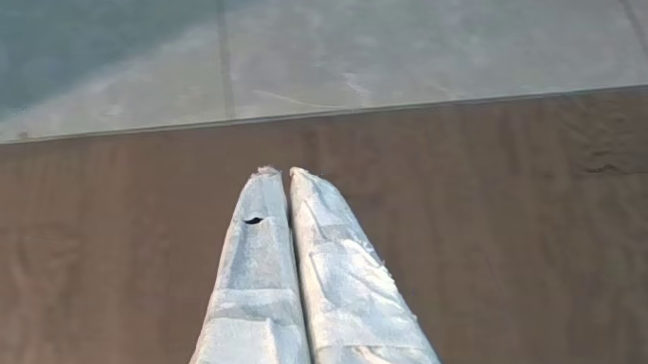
Measured from the camera, the closer of the surface at [484, 331] and the surface at [395, 41] is the surface at [484, 331].
Along the camera's viewing axis, the surface at [140, 355] is 67.2 centimeters out.
The surface at [408, 176] is at a depth of 82.7 centimeters.
Of the surface at [45, 199] and the surface at [347, 67], the lower depth value goes to the surface at [45, 199].
The surface at [79, 60] is at a depth of 85.8 centimeters.
